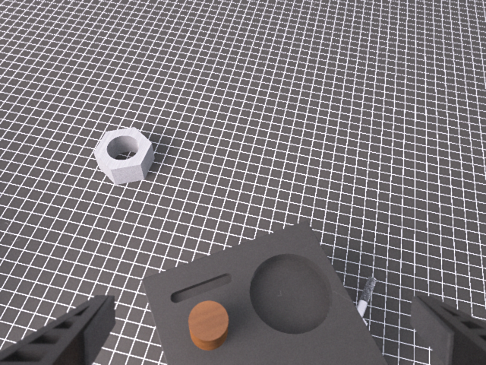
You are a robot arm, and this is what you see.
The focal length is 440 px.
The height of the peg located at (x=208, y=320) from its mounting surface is 15 millimetres.
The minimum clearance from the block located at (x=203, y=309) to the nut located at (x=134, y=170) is 90 millimetres.
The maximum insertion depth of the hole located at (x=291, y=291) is 7 millimetres.
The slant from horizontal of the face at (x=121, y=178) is 90°.
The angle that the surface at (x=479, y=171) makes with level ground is 0°.
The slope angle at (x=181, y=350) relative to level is 0°.
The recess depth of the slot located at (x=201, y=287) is 3 millimetres.
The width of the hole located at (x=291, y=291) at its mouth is 37 millimetres.
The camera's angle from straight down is 35°.
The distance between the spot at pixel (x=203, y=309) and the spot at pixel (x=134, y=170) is 131 millimetres.
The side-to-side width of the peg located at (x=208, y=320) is 16 millimetres.
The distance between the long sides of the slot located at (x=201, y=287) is 5 millimetres.
